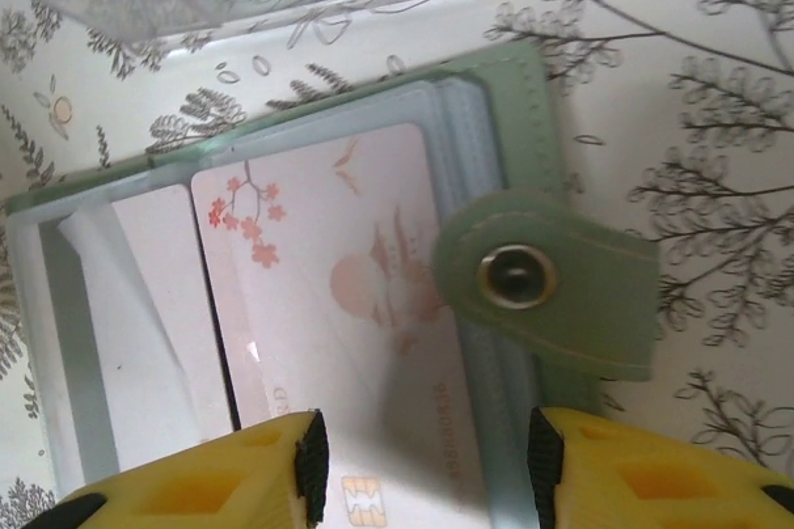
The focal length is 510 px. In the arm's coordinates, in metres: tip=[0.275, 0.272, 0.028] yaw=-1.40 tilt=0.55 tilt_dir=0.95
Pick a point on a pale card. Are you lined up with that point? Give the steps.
Pale card: pixel (354, 317)
Going straight down, the gripper lands at: (442, 418)
Offset right in the image: about -0.017 m
Offset up in the image: about 0.020 m
Image right, in the arm's axes = (cos(yaw), sin(yaw)) = (cos(-1.40), sin(-1.40)) = (0.170, -0.985)
Image up, in the arm's axes = (-sin(yaw), cos(yaw)) = (0.985, 0.170)
Move = offset right * image right + offset up * image up = -0.017 * (0.170, -0.985) + 0.020 * (0.985, 0.170) = (0.017, 0.020) m
New position = tip + move = (0.275, 0.272) + (0.017, 0.020) = (0.292, 0.292) m
Length of the move = sqrt(0.017^2 + 0.020^2) = 0.026 m
Lined up (within 0.02 m)? 0.026 >= 0.02, so no
